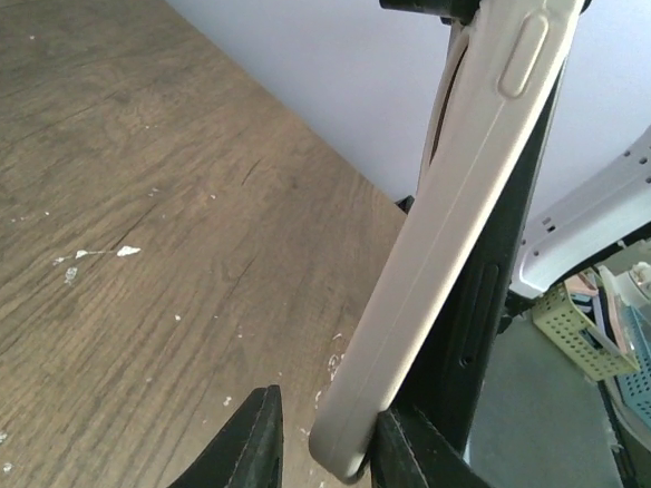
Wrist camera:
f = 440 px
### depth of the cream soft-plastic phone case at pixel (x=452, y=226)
7.0 centimeters.

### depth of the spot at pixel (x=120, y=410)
28.6 centimeters.

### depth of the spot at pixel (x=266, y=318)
41.6 centimeters.

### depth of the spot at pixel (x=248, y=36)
68.8 centimeters.

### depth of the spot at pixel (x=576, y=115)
66.1 centimeters.

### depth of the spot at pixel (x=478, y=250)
8.4 centimeters.

